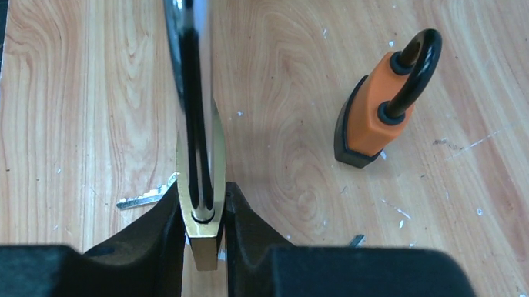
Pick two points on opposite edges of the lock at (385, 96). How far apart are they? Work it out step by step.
Physical span ≈ 7.2 cm
Endpoints: (346, 163), (426, 29)
Span in pixels = √((426 − 346)² + (163 − 29)²) = 156 px
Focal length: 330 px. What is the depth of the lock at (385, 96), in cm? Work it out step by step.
Distance = focal length × physical span / span in pixels = 330 × 7.2 / 156 = 15.2 cm
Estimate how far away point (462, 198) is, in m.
0.167
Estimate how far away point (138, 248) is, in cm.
7.5
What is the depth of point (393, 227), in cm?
16.3
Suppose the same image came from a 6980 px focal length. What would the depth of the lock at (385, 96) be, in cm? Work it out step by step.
Distance = focal length × physical span / span in pixels = 6980 × 7.2 / 156 = 322.2 cm
